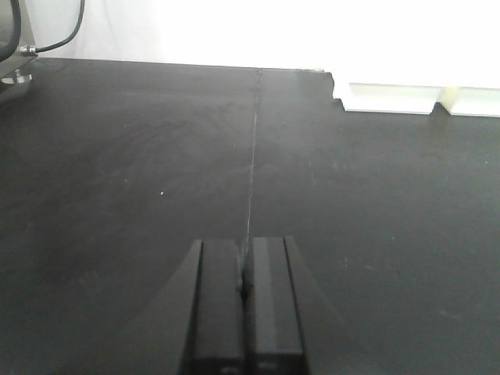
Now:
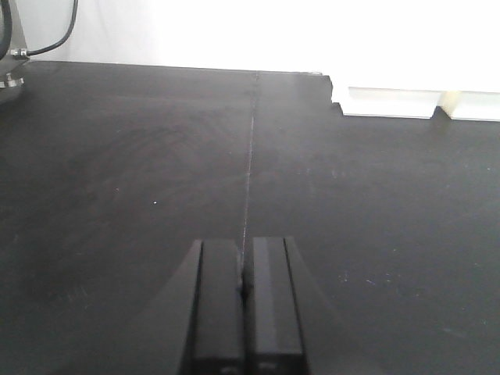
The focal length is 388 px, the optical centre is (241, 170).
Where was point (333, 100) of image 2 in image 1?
[334, 96]
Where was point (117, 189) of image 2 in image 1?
[125, 180]
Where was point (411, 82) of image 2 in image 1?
[411, 78]
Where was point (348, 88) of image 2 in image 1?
[350, 84]
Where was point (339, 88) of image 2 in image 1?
[340, 84]
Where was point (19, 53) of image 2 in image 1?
[28, 50]
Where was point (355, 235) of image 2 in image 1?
[355, 224]
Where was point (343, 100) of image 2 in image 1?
[344, 96]
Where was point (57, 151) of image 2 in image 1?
[66, 144]
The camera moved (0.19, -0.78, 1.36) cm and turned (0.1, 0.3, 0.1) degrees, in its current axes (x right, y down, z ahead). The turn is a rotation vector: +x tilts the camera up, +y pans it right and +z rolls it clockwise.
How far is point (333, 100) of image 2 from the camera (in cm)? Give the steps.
In image 1: (334, 96)
Lens distortion: small
Corrected for the turn = (334, 96) rotated by (-0.1, -0.3, -0.1) degrees = (332, 97)
Shift in y = 97 − 100 = -3 px, too small to triangulate
Depth ≈ 62.3 cm
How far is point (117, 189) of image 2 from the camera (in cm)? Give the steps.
In image 1: (125, 180)
Lens distortion: small
Corrected for the turn = (125, 180) rotated by (-0.1, -0.3, -0.1) degrees = (123, 181)
Shift in y = 181 − 189 = -8 px, too small to triangulate
Depth ≈ 41.1 cm
